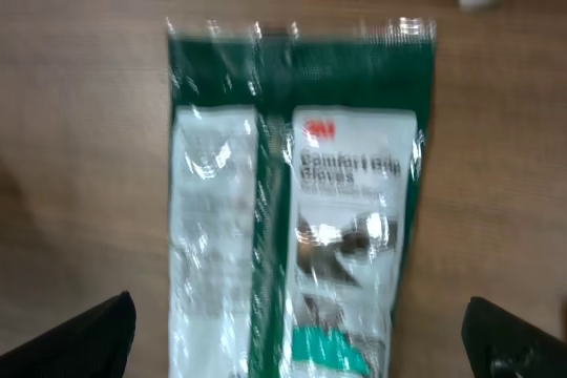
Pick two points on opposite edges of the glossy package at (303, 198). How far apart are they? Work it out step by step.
True size: about 14.1 cm
Endpoints: (170, 198), (416, 198)
Apparent size = 416 - 170 = 246 px
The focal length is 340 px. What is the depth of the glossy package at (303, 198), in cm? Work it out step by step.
Distance from the camera = focal length * true size / apparent size = 340 * 14.1 / 246 = 19.5 cm
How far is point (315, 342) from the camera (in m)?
0.18
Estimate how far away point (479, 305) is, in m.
0.09
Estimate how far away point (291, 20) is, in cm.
18.4
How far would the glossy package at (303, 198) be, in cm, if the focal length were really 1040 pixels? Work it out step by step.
Distance from the camera = focal length * true size / apparent size = 1040 * 14.1 / 246 = 59.6 cm
